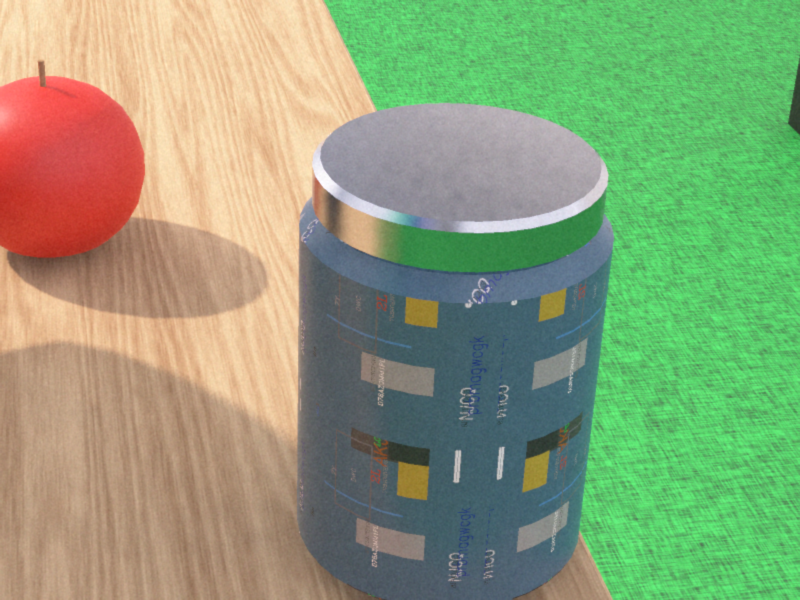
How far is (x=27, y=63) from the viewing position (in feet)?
2.614

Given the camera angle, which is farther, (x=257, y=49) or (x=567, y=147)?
(x=257, y=49)

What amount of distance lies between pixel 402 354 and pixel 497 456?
4.0 cm

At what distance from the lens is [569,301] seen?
15.84 inches

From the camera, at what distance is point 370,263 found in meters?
0.398

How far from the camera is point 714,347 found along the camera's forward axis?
214.8 centimetres

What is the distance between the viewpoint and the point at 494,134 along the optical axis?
1.416 ft

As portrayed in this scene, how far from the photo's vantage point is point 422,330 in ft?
1.297

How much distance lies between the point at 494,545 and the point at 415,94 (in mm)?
2500

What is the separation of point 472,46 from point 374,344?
2.767 metres

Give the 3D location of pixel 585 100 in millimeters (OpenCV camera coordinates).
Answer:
(342, -368, 2896)

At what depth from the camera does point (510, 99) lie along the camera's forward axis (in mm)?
2887

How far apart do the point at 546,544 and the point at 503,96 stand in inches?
98.43

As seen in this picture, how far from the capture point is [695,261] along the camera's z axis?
236.4cm

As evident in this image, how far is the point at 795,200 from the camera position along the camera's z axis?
256.1 cm

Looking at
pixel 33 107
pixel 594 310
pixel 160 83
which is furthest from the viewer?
pixel 160 83

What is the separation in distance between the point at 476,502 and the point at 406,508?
19 mm

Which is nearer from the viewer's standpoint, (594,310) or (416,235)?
(416,235)

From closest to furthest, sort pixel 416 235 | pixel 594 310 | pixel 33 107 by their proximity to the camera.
1. pixel 416 235
2. pixel 594 310
3. pixel 33 107

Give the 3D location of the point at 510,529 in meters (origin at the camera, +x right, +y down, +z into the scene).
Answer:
(0.030, 0.063, 0.430)

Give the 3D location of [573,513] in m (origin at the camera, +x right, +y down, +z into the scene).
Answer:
(0.050, 0.061, 0.451)

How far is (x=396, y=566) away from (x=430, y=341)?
7.4 cm

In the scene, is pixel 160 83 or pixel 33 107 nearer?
pixel 33 107
